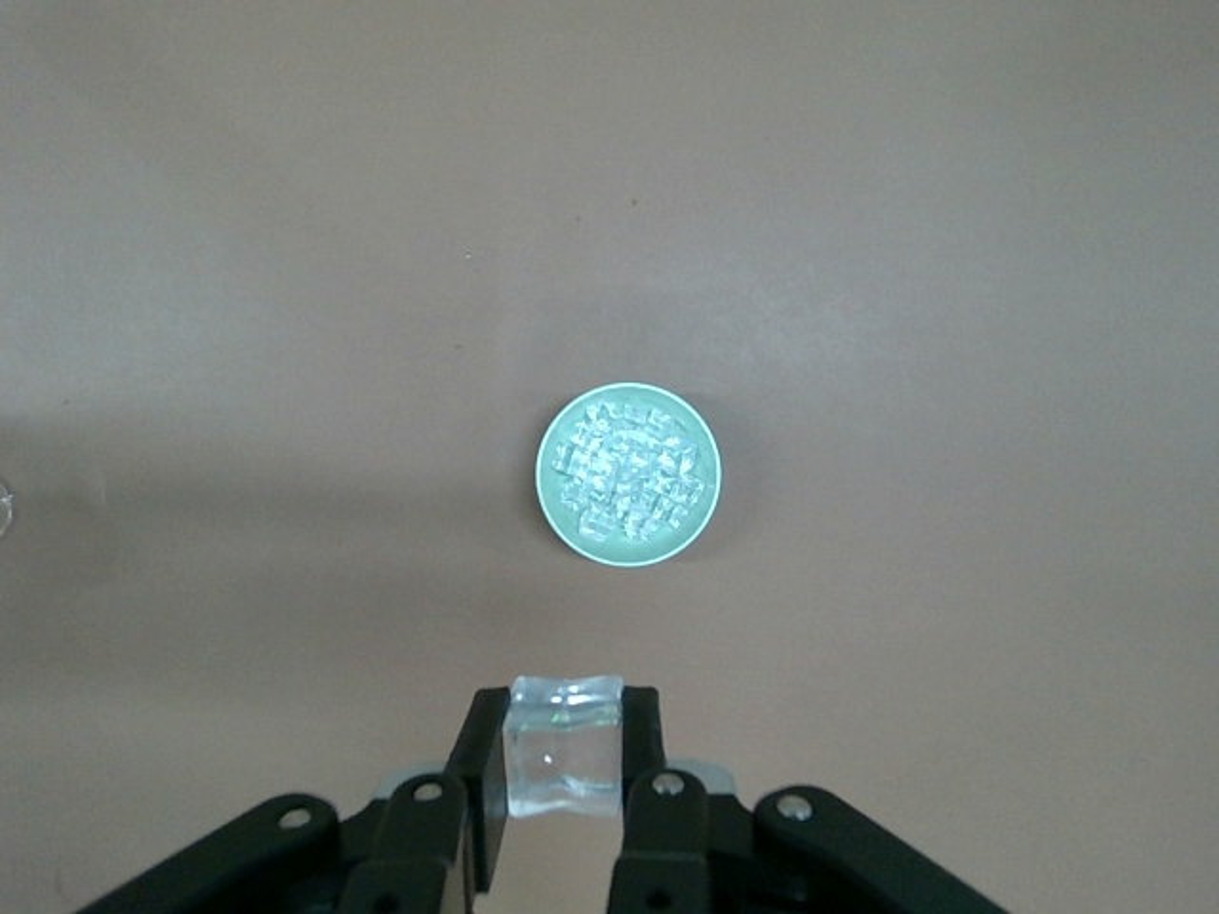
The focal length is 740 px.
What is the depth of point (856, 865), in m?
0.095
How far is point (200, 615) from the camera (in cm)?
60.7
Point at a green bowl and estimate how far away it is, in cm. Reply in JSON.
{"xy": [619, 551], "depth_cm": 56.3}
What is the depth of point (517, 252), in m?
0.576
